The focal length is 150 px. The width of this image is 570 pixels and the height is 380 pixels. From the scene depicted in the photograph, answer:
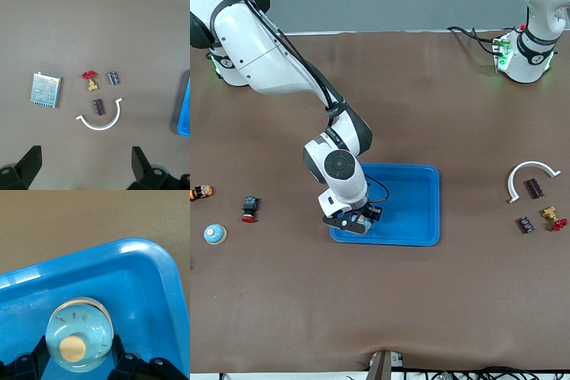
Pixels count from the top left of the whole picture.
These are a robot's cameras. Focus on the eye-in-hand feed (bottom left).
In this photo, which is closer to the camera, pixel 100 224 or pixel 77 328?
pixel 77 328

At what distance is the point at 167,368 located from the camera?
9.8cm

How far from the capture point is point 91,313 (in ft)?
0.415

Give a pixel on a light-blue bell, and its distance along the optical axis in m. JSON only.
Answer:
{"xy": [78, 336], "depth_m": 0.115}

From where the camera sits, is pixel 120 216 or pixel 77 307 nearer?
pixel 77 307

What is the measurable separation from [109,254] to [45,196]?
0.096 m

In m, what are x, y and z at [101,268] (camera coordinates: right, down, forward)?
(0.006, -0.016, 0.143)

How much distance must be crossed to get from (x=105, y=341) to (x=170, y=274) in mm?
74

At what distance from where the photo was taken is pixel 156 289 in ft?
0.438

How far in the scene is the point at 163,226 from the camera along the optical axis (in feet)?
0.487

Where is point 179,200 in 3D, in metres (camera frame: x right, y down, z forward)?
(0.080, -0.079, 0.146)

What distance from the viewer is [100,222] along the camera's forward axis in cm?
15.2

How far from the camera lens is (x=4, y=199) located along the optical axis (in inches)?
6.17

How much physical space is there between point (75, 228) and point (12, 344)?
141 mm

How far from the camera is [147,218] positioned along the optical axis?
149 millimetres

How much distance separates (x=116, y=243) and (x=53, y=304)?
88mm

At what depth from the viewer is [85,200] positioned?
15.2 centimetres
